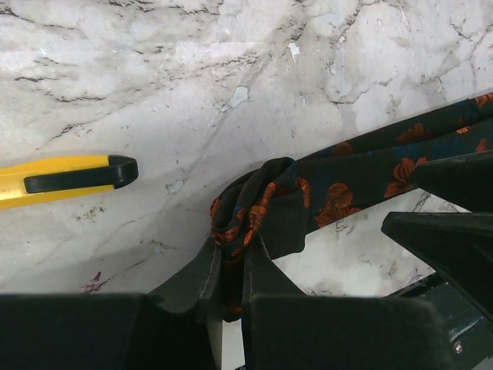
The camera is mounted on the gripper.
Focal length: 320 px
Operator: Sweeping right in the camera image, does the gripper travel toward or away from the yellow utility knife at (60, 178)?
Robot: Away from
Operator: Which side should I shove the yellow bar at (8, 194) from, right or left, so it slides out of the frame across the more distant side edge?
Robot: Left
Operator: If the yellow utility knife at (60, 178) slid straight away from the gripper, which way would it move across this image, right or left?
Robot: Left
